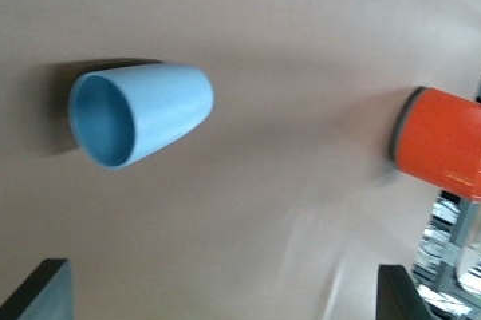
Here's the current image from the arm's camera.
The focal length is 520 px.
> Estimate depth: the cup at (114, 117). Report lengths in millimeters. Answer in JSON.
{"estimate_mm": 419}
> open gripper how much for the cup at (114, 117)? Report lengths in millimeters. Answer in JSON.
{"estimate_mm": 69}
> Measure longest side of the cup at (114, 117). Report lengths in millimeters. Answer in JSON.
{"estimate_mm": 119}
